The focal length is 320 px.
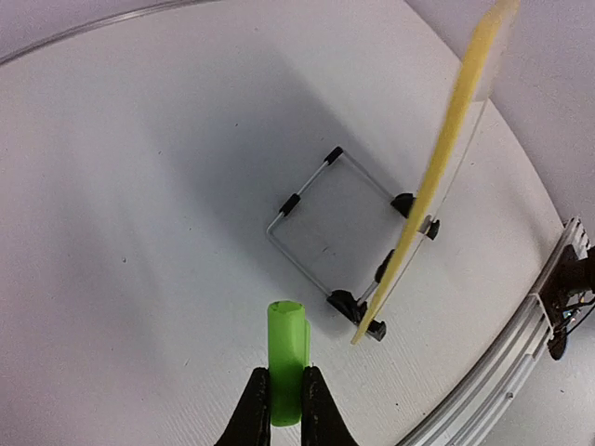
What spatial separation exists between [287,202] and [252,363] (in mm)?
175

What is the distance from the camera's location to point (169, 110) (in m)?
0.36

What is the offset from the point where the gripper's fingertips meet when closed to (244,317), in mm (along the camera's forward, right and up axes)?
(206, -45, -47)

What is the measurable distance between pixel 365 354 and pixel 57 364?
1.063 ft

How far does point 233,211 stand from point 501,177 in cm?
48.9

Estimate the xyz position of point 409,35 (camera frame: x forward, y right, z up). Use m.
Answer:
(0.578, 0.261, 0.395)

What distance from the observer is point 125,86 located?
0.35 m

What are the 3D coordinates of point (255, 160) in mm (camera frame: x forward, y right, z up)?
(363, -40, 66)

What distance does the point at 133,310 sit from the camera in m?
0.27

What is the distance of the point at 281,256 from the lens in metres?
0.33

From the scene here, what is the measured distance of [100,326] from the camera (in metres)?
0.26

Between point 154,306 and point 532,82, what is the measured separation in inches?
31.78

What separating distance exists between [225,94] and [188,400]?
0.36 meters

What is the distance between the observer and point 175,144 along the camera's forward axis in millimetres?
343

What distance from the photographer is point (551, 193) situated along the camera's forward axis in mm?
556

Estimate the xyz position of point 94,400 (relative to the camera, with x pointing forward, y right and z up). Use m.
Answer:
(0.229, -0.187, -0.175)

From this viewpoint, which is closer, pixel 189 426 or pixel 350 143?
pixel 189 426

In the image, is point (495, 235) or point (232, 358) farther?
point (495, 235)

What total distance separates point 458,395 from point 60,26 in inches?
31.60

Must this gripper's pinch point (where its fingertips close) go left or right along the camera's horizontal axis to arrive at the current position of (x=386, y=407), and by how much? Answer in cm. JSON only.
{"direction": "right", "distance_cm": 10.9}

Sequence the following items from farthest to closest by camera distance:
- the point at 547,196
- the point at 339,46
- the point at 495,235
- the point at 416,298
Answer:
the point at 547,196 > the point at 339,46 > the point at 495,235 > the point at 416,298

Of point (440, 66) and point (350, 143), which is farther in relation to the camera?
point (440, 66)

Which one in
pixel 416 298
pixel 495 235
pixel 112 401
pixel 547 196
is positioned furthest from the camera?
pixel 547 196

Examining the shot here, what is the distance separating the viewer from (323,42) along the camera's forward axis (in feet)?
1.57

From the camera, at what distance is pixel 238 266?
1.038 ft

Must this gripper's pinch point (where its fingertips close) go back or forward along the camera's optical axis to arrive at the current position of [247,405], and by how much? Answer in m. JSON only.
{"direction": "back", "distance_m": 0.025}

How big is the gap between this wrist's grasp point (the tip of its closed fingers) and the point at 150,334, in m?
0.23
